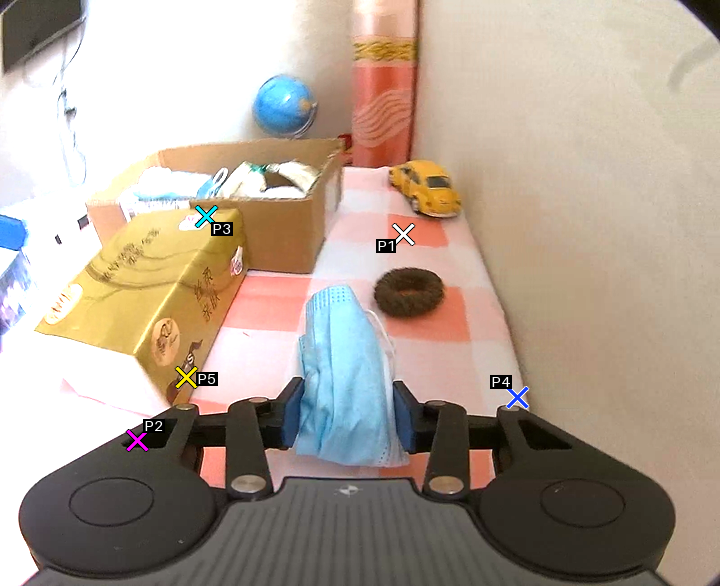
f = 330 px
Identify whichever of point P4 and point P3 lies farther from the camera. Point P3.
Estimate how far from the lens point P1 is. 29.9cm.
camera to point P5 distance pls 16.2cm.
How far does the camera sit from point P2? 6.8cm.
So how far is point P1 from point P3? 17.4cm.
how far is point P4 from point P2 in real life 18.4cm.
